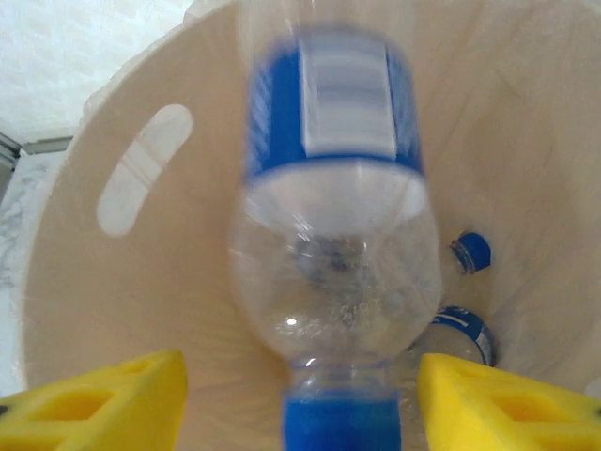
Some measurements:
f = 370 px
> How far apart sideways are the gripper tips and the bin at 104,311, and in what direction?
A. right 103 mm B. left 103 mm
B
> How far is the bin at 104,311 in front of your fingers, counting only the gripper's forward direction?
A. 56 mm B. 84 mm C. 38 mm
B
